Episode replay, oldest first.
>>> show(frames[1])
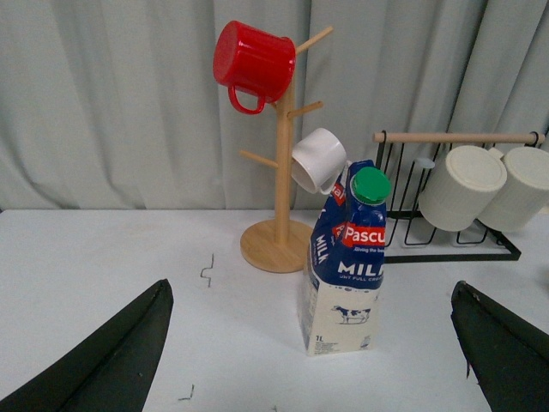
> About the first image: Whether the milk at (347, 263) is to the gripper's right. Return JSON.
{"value": true}
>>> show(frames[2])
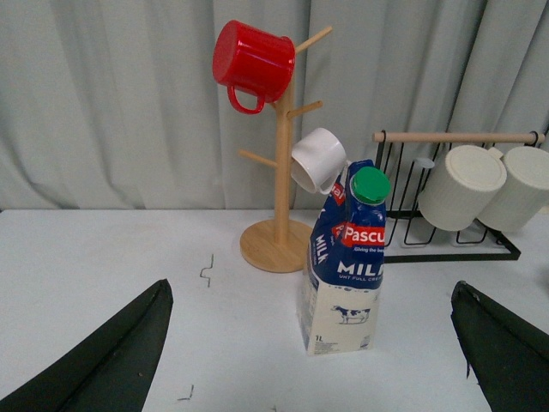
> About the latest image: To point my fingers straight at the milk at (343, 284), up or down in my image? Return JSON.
{"value": "down"}
